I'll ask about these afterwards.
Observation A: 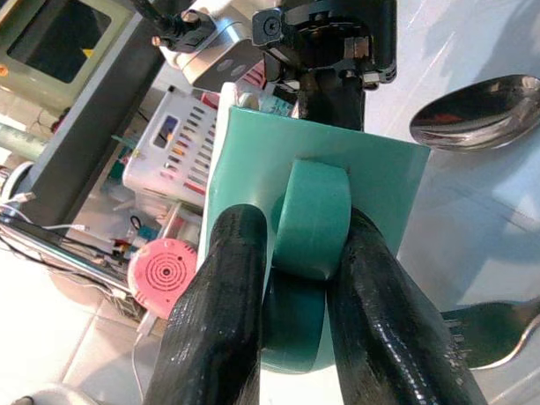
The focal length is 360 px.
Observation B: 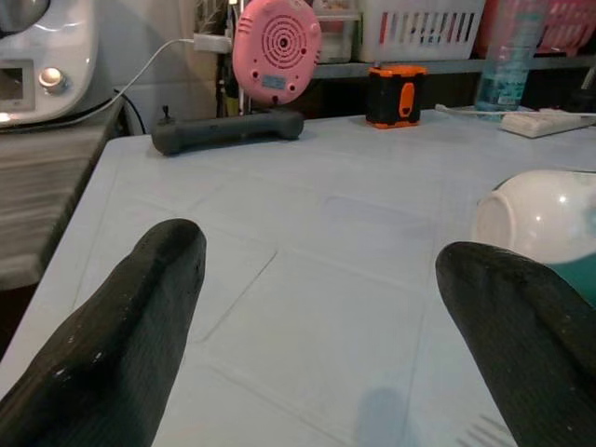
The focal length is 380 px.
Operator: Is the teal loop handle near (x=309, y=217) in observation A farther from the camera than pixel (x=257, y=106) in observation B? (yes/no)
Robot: No.
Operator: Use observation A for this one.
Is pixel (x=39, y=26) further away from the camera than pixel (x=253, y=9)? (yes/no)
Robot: Yes.
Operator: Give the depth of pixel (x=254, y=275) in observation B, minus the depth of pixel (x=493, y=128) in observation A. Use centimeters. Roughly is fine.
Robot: 10 centimeters.
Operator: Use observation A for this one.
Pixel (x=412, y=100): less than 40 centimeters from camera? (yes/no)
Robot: Yes.
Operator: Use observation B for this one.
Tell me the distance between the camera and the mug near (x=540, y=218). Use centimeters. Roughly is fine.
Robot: 19 centimeters.
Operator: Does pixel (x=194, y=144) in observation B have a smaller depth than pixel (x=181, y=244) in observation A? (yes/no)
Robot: Yes.
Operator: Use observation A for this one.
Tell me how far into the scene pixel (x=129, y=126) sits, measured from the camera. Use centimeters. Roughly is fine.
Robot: 100 centimeters.
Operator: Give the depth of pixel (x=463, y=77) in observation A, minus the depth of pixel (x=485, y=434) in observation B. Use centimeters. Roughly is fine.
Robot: 5 centimeters.
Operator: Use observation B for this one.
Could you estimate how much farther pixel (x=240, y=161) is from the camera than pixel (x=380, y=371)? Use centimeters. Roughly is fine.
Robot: 27 centimeters.
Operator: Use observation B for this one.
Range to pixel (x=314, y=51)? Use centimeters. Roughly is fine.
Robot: 56 centimeters.
